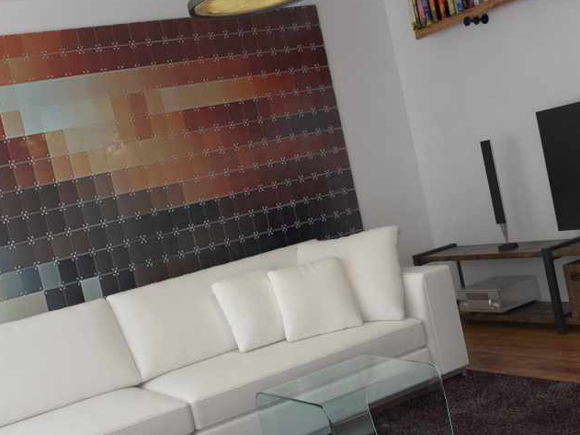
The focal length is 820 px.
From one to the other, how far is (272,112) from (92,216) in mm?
1406

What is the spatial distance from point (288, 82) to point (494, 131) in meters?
1.38

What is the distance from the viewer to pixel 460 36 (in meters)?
5.38

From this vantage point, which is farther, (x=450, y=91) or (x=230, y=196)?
(x=450, y=91)

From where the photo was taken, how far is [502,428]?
3334 mm

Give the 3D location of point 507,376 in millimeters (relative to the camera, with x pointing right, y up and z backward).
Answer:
(1074, -785, -4028)

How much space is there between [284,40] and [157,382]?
2613 mm

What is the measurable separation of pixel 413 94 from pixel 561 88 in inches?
50.4

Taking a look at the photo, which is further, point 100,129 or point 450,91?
point 450,91

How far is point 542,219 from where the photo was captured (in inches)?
201

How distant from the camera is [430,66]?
5.67 metres

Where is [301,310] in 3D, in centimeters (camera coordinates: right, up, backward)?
(5, -46, -402)

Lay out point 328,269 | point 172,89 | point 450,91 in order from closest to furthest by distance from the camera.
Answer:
point 328,269 < point 172,89 < point 450,91

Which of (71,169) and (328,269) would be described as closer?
(328,269)

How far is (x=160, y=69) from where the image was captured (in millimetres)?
4979

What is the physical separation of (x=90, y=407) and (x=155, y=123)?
199 cm

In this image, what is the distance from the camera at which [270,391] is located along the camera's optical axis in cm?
337

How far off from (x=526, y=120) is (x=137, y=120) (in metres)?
2.37

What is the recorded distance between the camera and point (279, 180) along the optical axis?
536 centimetres

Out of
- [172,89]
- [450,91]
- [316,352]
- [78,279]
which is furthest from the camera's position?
[450,91]

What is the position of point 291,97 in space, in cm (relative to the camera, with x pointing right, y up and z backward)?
(1, 80, -545)

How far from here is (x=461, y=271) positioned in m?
5.82

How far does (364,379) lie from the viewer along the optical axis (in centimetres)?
324
